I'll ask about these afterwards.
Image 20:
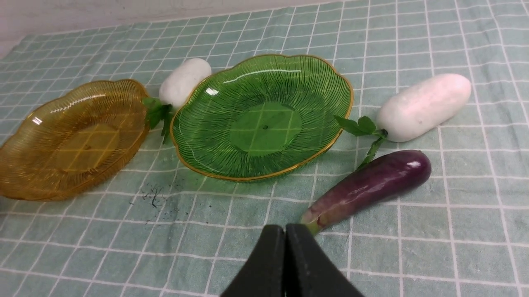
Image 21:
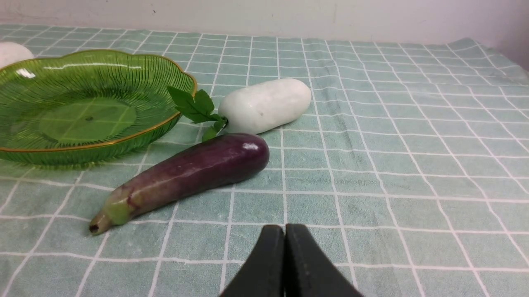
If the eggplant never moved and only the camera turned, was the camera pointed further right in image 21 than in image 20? yes
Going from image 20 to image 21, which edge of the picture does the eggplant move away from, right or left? right
